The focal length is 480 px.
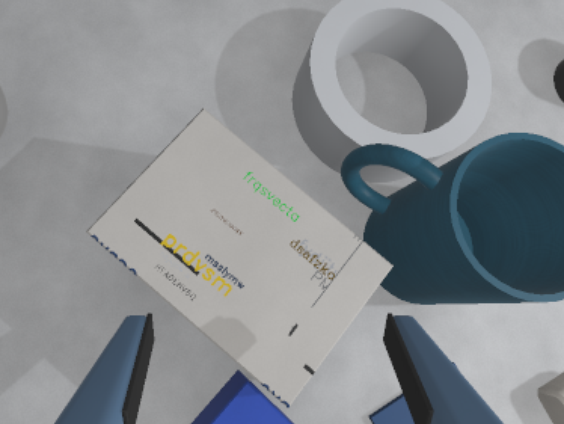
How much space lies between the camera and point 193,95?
29.6 centimetres

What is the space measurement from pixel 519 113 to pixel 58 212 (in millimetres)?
302

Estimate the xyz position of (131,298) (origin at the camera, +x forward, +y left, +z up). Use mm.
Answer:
(266, 85, -49)

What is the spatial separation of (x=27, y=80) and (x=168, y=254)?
167 millimetres

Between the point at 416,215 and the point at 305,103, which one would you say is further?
the point at 305,103

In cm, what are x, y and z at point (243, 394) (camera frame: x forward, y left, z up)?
(22.4, 1.8, -8.5)

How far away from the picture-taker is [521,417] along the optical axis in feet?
0.963

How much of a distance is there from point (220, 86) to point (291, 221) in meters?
0.132

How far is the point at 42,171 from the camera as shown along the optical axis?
10.62 inches

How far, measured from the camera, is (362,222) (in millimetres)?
299

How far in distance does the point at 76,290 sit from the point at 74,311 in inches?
0.45

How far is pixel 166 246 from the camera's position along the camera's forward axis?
19.5 cm

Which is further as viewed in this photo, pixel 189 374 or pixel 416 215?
pixel 189 374

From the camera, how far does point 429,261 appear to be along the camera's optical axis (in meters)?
0.225

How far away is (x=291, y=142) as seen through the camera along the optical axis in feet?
0.989

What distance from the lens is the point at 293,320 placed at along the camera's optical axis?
0.198m
